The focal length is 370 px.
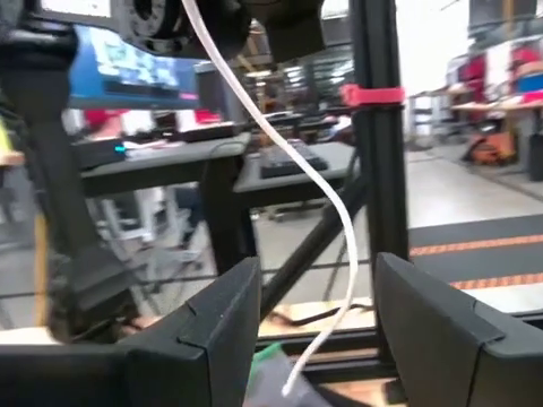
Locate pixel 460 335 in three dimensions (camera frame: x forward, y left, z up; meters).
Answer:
(0.063, -0.034, -0.023)

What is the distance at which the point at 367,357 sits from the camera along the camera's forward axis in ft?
1.367

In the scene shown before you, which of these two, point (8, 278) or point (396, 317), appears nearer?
point (396, 317)

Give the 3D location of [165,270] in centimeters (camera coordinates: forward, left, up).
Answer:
(255.8, 72.6, -46.5)

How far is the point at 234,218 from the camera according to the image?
0.829 meters

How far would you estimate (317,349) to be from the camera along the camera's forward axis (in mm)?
454

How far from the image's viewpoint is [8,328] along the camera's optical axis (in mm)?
2184

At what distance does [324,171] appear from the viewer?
798 millimetres

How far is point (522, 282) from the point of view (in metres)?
1.828

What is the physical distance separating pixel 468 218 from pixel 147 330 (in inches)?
123.76

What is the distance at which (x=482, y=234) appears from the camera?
248.2 cm

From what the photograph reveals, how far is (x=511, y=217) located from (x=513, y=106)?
1.600 meters

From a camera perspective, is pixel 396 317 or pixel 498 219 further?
pixel 498 219

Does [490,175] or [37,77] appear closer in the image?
[37,77]

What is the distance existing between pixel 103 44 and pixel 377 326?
31.58 inches

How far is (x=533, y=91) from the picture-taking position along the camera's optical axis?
363.3cm

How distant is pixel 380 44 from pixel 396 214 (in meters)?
0.158
